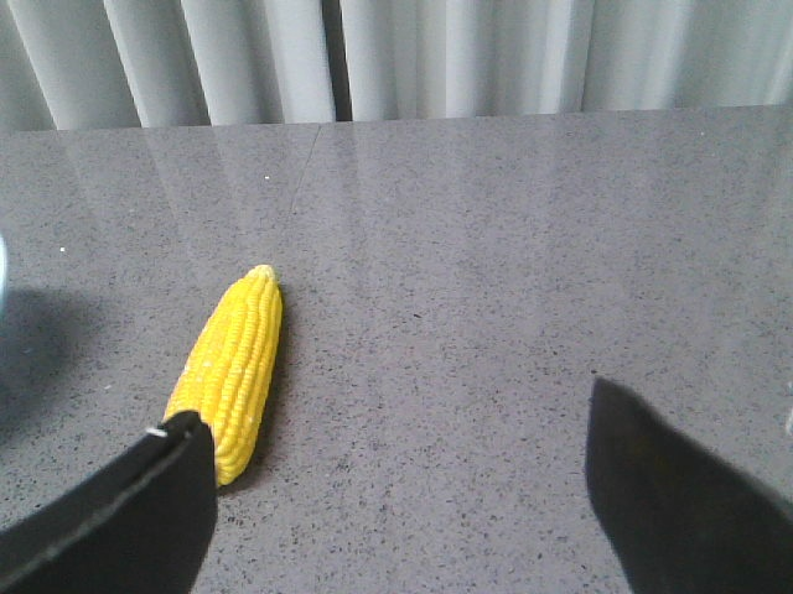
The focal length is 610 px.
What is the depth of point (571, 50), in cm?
67.8
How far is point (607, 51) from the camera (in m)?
0.696
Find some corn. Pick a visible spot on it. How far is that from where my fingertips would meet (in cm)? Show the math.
Where the fingertips would meet: at (408, 449), depth ≈ 11.7 cm
Corn: at (224, 380), depth ≈ 33.7 cm
Forward = object depth - fingertip depth = 33.7 - 11.7 = 22.0 cm
Right of the fingertips ≈ -9.6 cm
Down from the fingertips ≈ 2.2 cm
Straight-line distance = √(forward² + right² + down²) = √(22.0² + (-9.6)² + 2.2²) = 24.1 cm
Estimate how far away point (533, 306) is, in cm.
44.4
